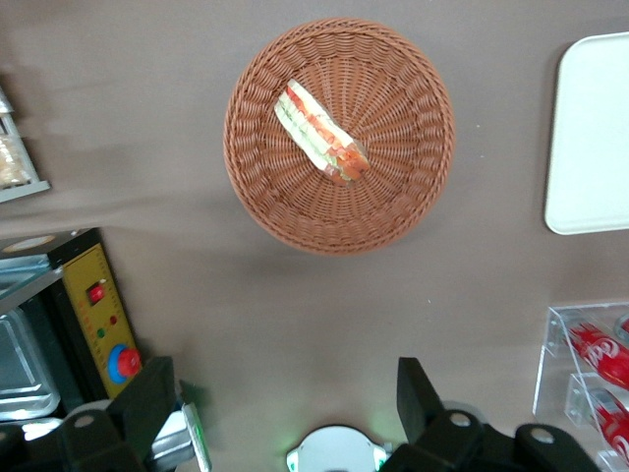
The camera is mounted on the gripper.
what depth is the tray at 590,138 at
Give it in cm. 52.8cm
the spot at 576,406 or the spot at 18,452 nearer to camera The spot at 18,452
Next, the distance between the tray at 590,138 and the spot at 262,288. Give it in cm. 52.4cm
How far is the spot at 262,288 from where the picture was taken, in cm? 61.4cm
